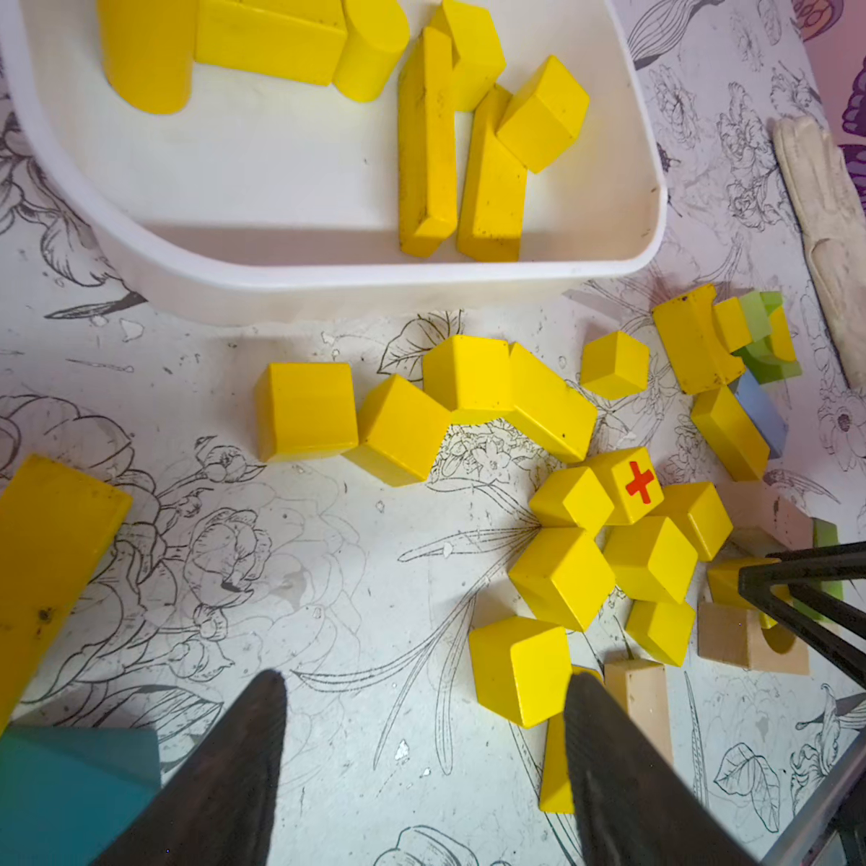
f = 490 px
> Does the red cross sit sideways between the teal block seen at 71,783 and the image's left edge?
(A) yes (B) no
(B) no
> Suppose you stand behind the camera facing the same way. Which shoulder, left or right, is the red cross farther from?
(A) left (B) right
(A) left
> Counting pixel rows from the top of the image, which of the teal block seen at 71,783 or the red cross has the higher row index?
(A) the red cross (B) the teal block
(B) the teal block
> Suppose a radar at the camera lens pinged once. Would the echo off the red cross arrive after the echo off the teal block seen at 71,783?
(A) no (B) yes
(B) yes
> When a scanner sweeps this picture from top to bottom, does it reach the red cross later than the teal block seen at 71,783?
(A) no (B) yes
(A) no
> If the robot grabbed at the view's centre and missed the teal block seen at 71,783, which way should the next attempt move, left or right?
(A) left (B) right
(A) left
